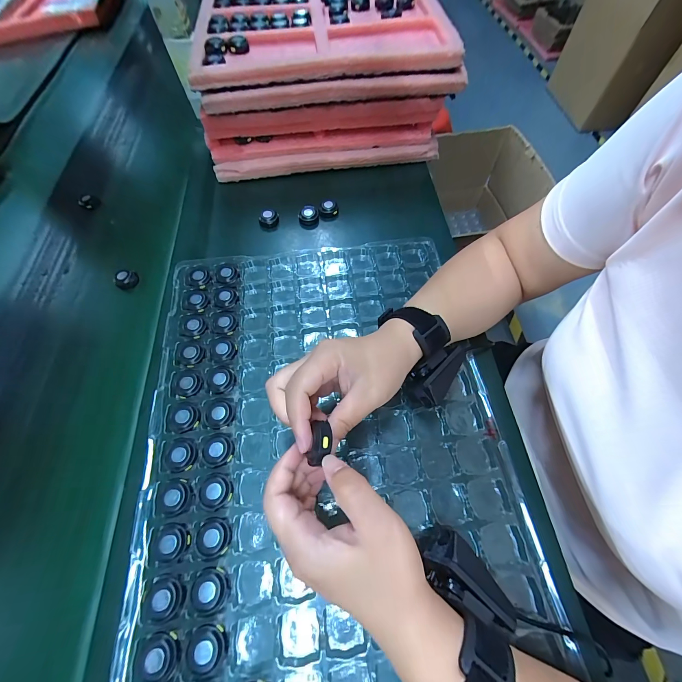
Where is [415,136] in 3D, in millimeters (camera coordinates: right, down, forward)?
(121, -334, 493)

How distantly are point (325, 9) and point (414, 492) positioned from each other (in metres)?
0.725

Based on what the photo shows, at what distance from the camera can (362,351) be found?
0.782ft

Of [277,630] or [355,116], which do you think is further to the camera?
[355,116]

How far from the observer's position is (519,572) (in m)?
0.257

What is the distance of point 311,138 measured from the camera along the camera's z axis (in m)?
0.485

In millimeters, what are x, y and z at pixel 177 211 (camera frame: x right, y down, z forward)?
(-266, -211, 490)

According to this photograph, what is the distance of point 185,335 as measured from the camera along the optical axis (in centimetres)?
36.1

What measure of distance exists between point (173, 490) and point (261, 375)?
136mm

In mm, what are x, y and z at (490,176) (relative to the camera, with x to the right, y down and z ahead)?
(502, -549, 1008)

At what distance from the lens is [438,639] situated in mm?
171

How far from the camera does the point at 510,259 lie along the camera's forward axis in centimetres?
33.0

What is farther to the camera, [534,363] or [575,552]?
[534,363]

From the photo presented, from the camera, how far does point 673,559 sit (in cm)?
18.9

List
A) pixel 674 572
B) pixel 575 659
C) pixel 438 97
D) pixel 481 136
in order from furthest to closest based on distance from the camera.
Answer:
pixel 481 136 → pixel 438 97 → pixel 575 659 → pixel 674 572

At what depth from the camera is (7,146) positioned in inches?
24.62

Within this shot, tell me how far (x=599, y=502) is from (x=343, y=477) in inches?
8.29

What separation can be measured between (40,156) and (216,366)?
0.810 m

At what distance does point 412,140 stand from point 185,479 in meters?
0.572

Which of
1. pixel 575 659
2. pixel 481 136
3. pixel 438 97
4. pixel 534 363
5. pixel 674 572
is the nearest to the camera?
pixel 674 572

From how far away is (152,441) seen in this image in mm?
308

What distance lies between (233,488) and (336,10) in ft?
2.325

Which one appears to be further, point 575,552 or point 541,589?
point 575,552
